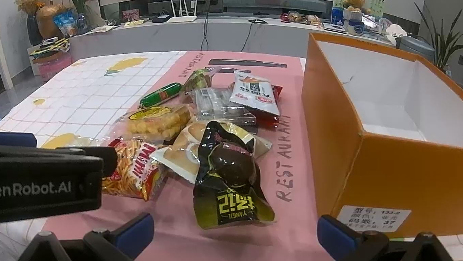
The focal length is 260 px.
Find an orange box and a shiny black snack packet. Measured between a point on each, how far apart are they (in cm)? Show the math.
Orange box: pixel (408, 157), depth ≈ 14.5 cm
Shiny black snack packet: pixel (227, 194), depth ≈ 21.1 cm
Gap in the image plane ≈ 12.9 cm
Depth gap = 21.1 − 14.5 = 6.6 cm
Straight-line distance = √(gap in the image plane² + depth gap²) = √(12.9² + 6.6²) = 14.5 cm
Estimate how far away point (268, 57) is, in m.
0.577
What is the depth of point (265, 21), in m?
1.471
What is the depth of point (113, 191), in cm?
24.2
